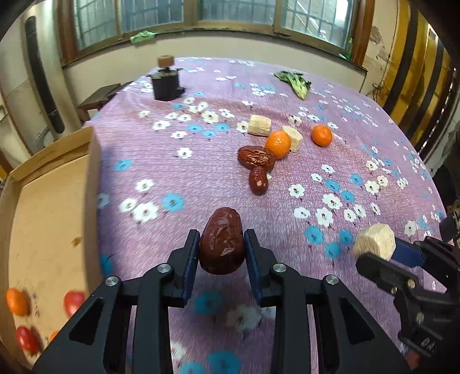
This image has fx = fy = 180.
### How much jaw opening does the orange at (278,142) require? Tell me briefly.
A gripper closing on the orange at (278,142) needs an opening of about 3 centimetres.

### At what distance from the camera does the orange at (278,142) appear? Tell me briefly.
Measured from the camera, the orange at (278,142) is 20 centimetres away.

